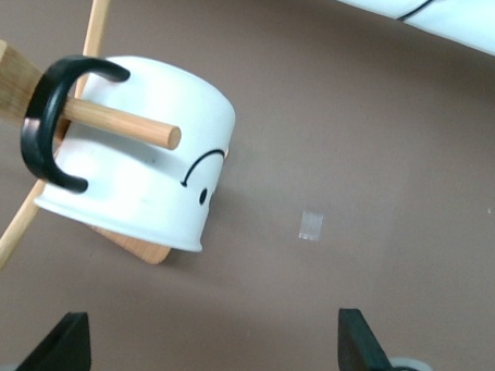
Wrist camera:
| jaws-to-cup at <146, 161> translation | Left 3.7 cm / up 5.8 cm / forward 4.6 cm. |
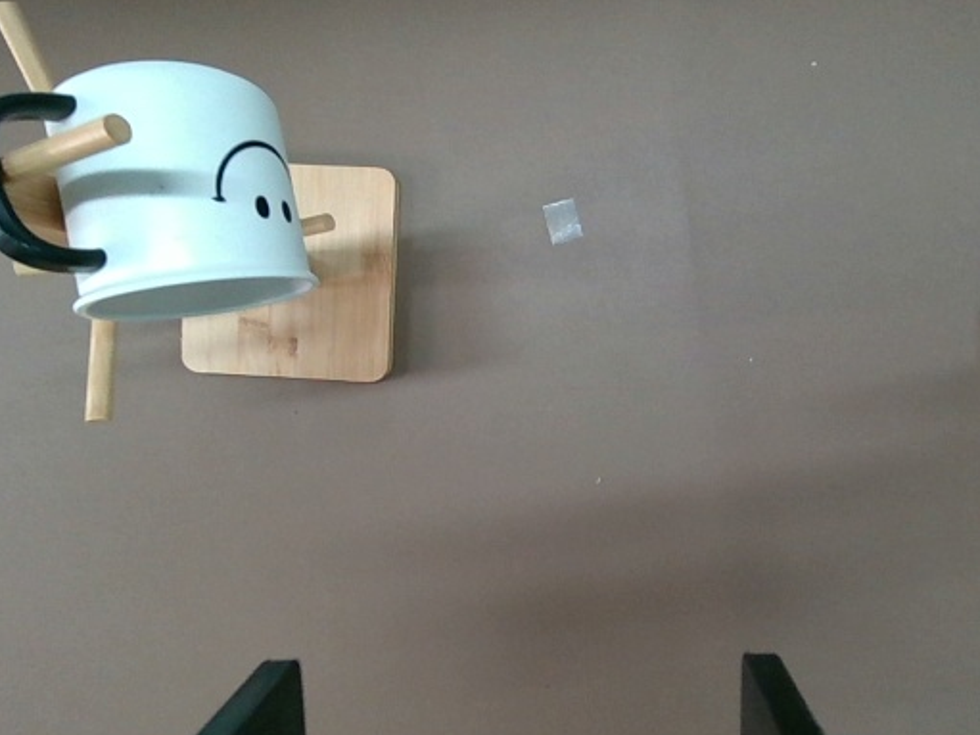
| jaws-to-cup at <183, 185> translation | Left 13.9 cm / up 13.0 cm / forward 12.9 cm. |
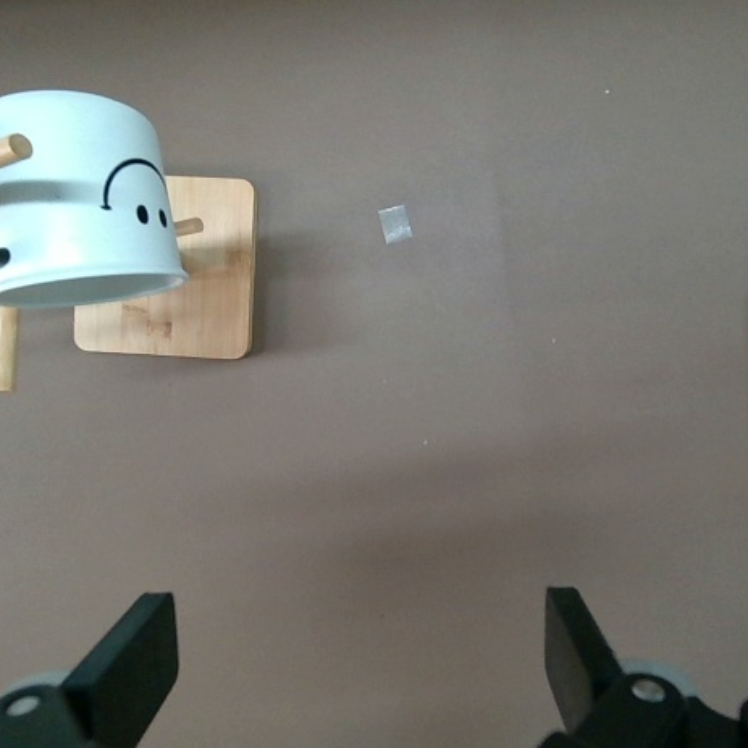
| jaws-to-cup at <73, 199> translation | Left 14.0 cm / up 12.7 cm / forward 12.8 cm. |
